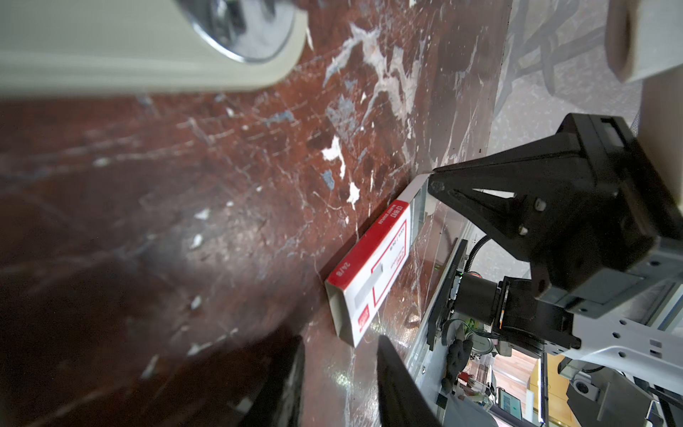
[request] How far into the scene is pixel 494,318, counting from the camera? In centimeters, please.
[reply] 35.1 cm
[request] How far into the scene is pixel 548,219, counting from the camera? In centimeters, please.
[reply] 13.5 cm
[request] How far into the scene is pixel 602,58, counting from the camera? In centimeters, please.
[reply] 41.1 cm
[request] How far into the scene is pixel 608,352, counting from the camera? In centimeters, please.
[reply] 27.3 cm
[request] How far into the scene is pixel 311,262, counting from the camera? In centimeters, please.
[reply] 9.3 cm
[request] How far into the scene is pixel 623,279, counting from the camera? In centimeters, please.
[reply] 10.9 cm
